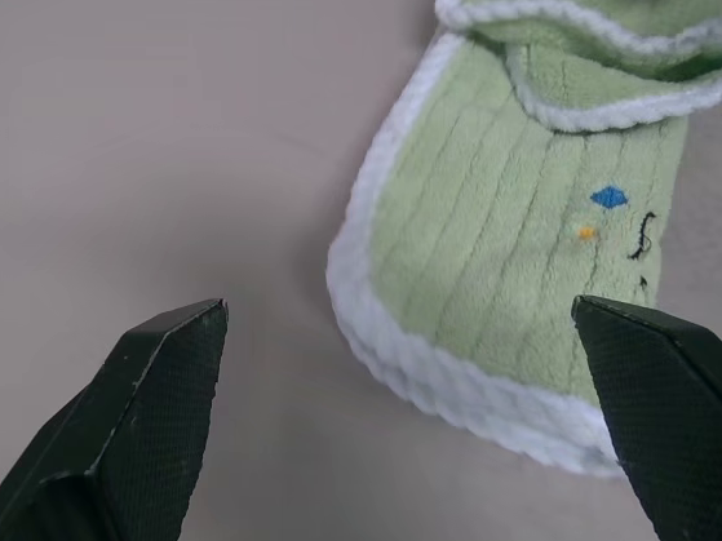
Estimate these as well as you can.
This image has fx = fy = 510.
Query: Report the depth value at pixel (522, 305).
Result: 5.9 in
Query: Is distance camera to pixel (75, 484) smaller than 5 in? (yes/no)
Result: Yes
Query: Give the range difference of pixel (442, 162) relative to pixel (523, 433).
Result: 2.0 in
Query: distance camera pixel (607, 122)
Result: 7.3 in
